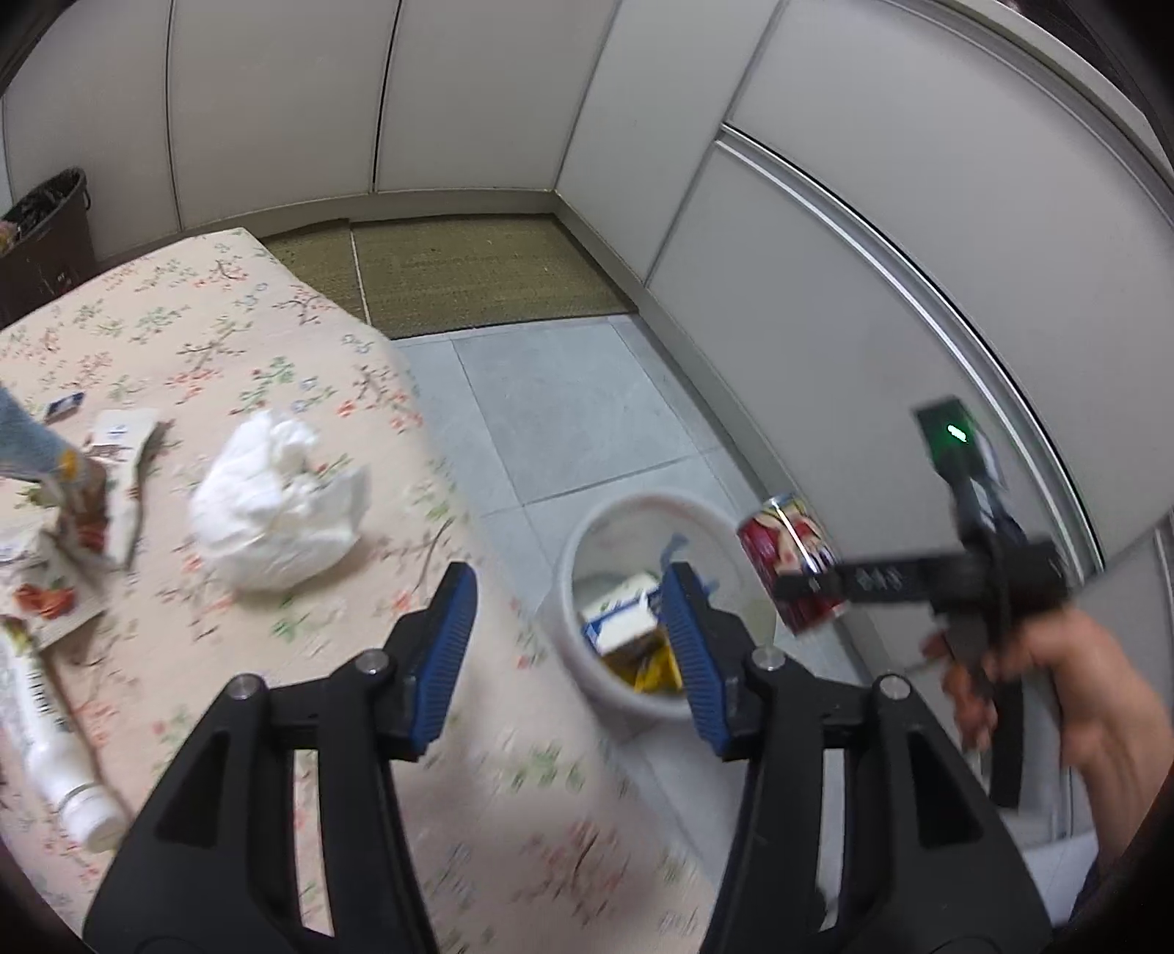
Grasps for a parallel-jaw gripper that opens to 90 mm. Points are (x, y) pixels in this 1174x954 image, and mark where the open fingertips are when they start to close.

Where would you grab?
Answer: [[211, 587], [343, 462]]

